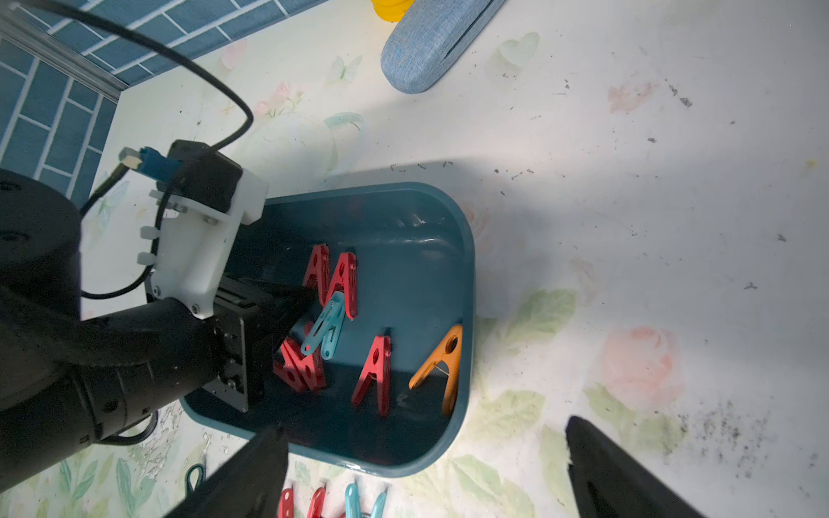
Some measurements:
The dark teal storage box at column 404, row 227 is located 7.0 inches from the end effector's fingertips.
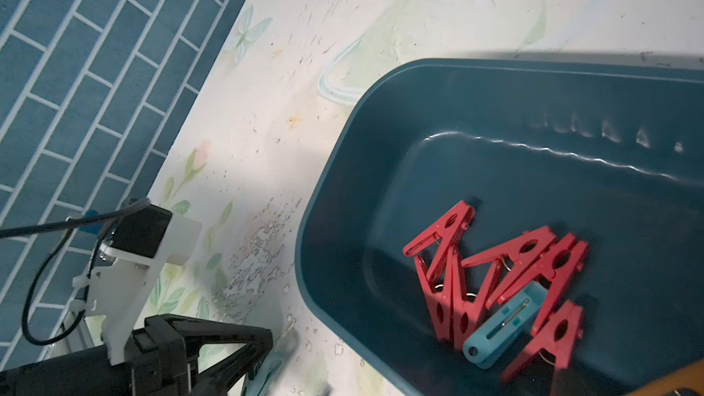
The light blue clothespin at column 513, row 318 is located 4.7 inches from the end effector's fingertips.
